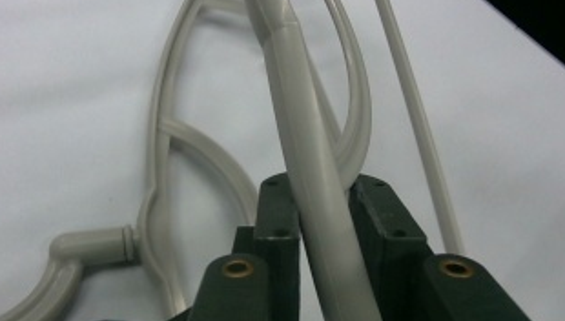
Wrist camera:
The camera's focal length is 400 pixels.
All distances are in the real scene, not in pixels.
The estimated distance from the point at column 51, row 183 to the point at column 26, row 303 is 5.2 centimetres.
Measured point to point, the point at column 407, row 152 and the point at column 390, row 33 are 12.5 centimetres apart.
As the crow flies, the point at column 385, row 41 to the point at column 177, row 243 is 24.1 centimetres.
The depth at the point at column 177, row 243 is 16.6 centimetres.
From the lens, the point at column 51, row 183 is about 16.5 centimetres away.
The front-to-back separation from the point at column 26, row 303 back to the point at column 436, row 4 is 25.6 centimetres.
